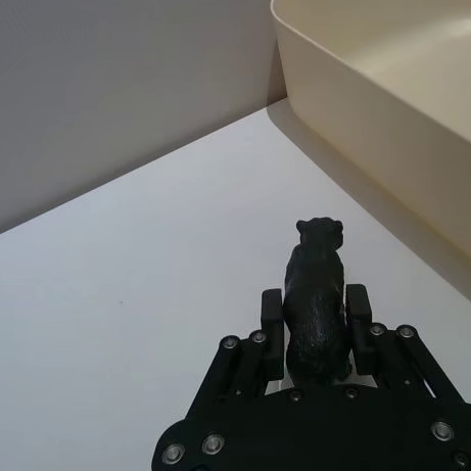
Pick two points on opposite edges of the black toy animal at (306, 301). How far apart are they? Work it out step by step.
Physical span ≈ 2.4 cm
Edges: (284, 303), (342, 300)
Span in pixels = √((342 − 284)² + (303 − 300)²) = 58 px
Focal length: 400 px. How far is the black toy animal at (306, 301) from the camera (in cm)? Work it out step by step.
Distance from the camera = focal length × physical span / span in pixels = 400 × 2.4 / 58 = 16.6 cm
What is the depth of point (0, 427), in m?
0.191
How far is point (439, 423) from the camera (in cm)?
10.7
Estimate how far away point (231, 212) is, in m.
0.264
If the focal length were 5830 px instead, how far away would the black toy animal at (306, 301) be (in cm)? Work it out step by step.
Distance from the camera = focal length × physical span / span in pixels = 5830 × 2.4 / 58 = 241.2 cm
